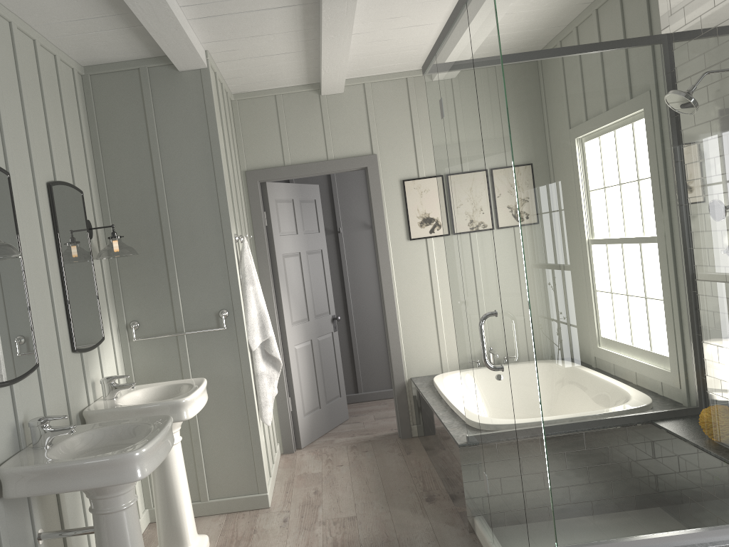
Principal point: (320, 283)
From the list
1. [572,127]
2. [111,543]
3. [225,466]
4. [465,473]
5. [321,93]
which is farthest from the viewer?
[321,93]

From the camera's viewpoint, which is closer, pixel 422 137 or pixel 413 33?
pixel 413 33

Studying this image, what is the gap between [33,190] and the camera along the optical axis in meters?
2.89

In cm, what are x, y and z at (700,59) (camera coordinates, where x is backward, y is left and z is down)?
(-191, -116, -68)

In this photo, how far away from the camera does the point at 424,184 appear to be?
4779mm

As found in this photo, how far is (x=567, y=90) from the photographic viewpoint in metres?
1.92

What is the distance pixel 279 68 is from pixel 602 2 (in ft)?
8.82

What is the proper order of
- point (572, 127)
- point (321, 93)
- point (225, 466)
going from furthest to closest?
point (321, 93)
point (225, 466)
point (572, 127)

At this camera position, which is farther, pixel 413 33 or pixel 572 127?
pixel 413 33

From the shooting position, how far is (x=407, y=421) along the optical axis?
4862mm

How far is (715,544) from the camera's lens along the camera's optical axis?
195 cm

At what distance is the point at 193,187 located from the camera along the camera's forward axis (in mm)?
3777

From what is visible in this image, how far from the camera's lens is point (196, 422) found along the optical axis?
3836 mm

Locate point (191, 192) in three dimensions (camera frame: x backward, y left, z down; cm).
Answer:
(-378, 77, -54)

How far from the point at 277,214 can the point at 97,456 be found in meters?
2.97

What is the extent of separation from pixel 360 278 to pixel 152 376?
2773 millimetres

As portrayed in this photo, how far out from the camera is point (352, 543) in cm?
326

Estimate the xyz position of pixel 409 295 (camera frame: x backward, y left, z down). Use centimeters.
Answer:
(-484, -69, 10)

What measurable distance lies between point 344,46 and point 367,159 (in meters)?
1.19

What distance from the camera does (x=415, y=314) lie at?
15.9 feet

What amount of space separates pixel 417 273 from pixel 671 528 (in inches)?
118

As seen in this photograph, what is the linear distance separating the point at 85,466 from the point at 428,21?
9.98 ft
